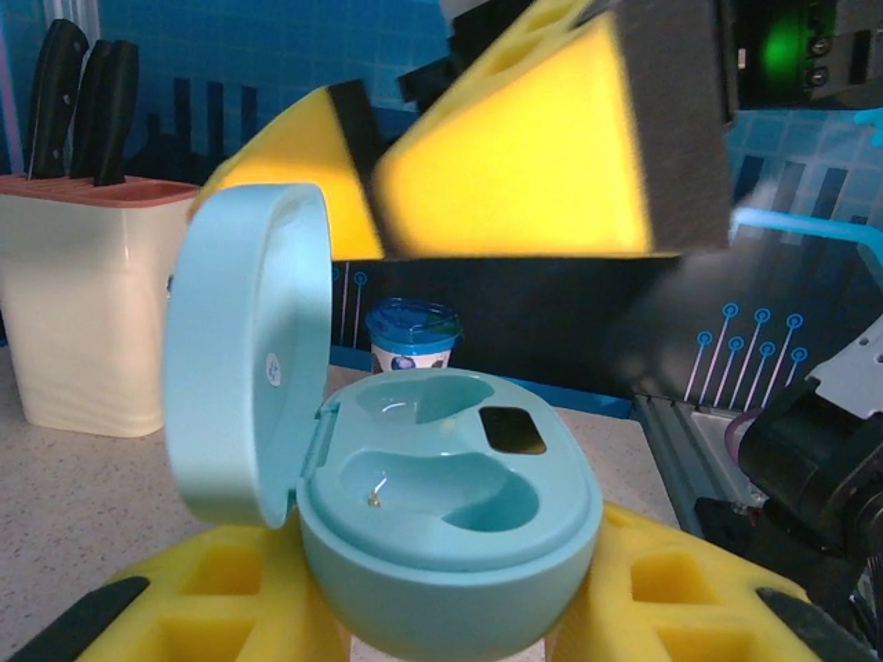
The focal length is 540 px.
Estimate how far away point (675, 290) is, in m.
0.627
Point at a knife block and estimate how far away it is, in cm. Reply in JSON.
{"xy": [87, 251], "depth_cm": 39.2}
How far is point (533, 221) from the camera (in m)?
0.079
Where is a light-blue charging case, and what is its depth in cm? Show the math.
Pixel: (449, 544)
Edge pixels: (175, 274), (549, 627)
Apparent size = √((549 - 175)² + (627 - 274)²) = 514 px
Physical size ≈ 5.5 cm
Distance = focal length · physical size / apparent size = 540 · 5.5 / 514 = 5.8 cm
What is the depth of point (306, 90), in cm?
61.8
